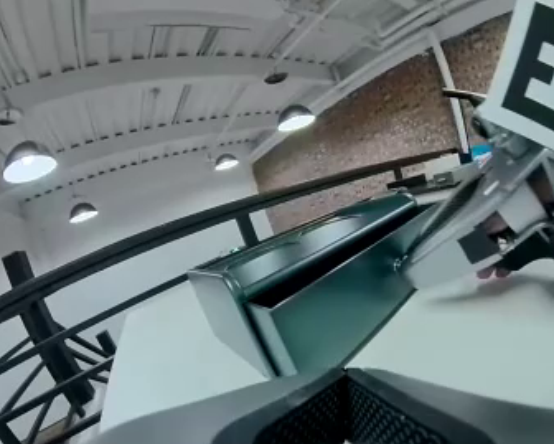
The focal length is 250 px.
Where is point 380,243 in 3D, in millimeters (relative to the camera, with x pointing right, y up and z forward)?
(79, -16, 180)

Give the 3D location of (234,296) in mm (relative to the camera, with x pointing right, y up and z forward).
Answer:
(-26, -44, 148)

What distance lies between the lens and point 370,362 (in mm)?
141

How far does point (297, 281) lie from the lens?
161 mm

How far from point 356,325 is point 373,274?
0.133 ft

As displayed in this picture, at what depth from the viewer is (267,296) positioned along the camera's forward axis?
15.3 centimetres

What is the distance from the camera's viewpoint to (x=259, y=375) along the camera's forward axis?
0.18m

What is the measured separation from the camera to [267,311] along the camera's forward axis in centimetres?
13.1

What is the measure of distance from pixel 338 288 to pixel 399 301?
7.3 cm

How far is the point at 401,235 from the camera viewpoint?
0.628 ft

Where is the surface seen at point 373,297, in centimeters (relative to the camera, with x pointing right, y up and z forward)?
(7.1, -5.7, 17.0)

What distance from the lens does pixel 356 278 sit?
0.16 metres

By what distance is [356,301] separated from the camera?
162 mm

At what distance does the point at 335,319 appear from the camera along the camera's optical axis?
0.15 meters
